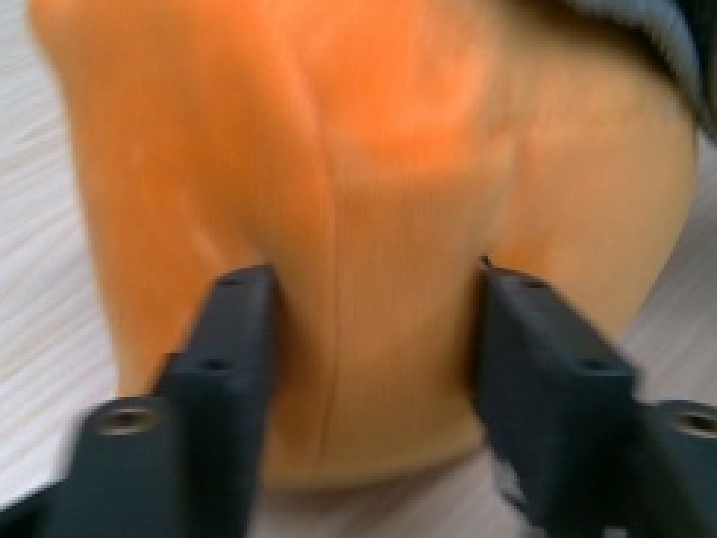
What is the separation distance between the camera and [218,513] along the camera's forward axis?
0.073m

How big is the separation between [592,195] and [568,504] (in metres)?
0.054

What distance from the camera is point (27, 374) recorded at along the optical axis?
0.583 ft

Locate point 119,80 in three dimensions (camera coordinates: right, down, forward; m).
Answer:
(-0.039, -0.031, 0.102)

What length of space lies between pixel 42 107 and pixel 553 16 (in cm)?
23.8

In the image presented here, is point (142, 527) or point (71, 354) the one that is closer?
point (142, 527)

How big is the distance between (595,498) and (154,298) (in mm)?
75

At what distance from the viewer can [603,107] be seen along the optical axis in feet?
0.394

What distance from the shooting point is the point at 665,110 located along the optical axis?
0.119 meters

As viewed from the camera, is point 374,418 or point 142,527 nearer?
point 142,527

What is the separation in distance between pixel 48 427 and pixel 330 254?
0.388ft

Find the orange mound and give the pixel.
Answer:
(362, 142)

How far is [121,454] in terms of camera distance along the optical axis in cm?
6.0

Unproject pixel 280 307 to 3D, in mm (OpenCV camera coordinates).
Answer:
(-12, 6, 97)

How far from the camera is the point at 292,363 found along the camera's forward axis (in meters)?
0.099

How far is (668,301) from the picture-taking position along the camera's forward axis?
186 mm

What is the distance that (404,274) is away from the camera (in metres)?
0.094

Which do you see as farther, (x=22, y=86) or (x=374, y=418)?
(x=22, y=86)
